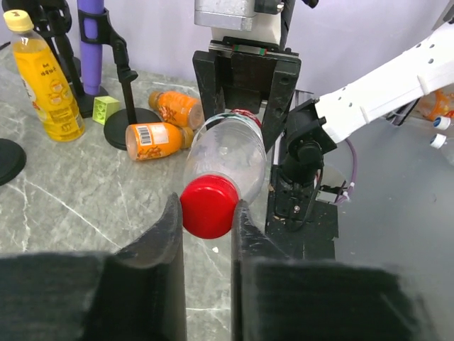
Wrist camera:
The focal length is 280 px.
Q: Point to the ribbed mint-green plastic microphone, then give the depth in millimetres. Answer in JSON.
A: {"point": null, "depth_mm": null}
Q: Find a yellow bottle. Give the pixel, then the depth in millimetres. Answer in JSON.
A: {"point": [41, 77], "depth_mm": 426}
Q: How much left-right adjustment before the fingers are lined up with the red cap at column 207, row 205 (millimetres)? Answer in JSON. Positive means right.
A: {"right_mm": -3}
